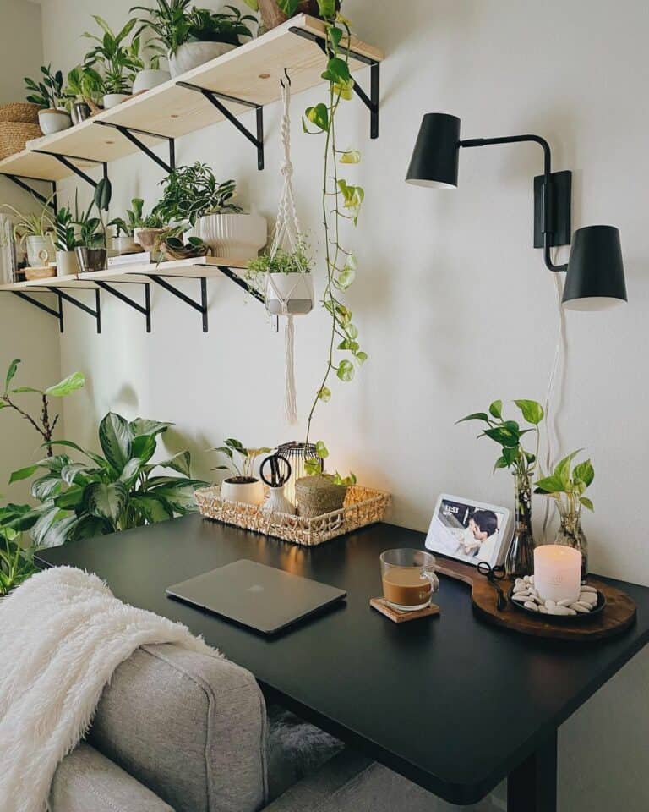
Out of the round wooden tray at column 535, row 622 and point column 370, row 453, the one further from the camera is point column 370, row 453.
Seen from the camera, the macrame plant hanger at column 290, row 243 lies at a depth of 2.6 m.
Of the silver laptop at column 255, row 595 and the woven basket tray at column 298, row 525, the one sitting further away is the woven basket tray.
Seen from the camera, the wooden coaster at column 401, row 614 lies at a depth of 1.9 m.
Looking at point column 597, row 265 and point column 163, row 393, the one further back is point column 163, row 393.
Point column 242, row 698 is at a depth of 1.6 m.
The macrame plant hanger at column 290, row 243 and the wooden coaster at column 401, row 614 sit about 1.1 m from each other.
